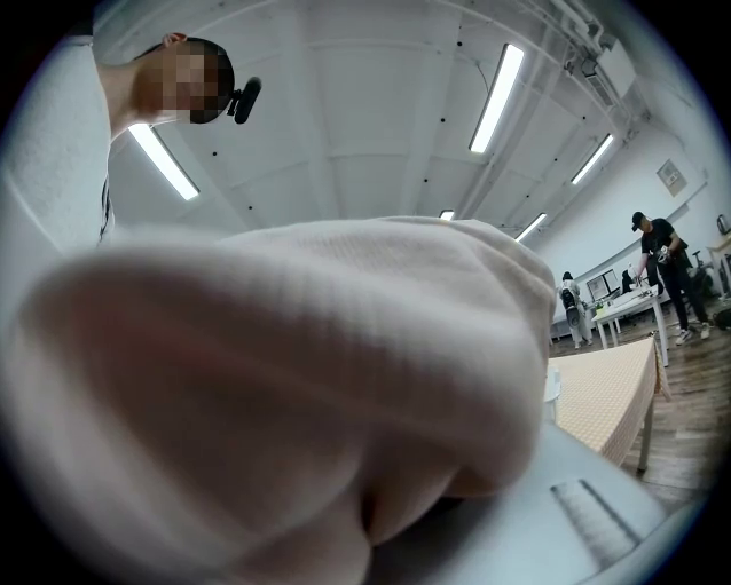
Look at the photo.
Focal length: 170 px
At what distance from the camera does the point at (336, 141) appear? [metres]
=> 1.86
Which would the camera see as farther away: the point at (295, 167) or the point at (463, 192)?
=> point at (463, 192)
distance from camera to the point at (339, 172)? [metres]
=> 2.31
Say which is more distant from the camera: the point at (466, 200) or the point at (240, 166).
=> point at (466, 200)
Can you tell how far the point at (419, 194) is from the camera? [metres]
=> 2.90
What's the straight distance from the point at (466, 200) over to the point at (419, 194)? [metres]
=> 1.06
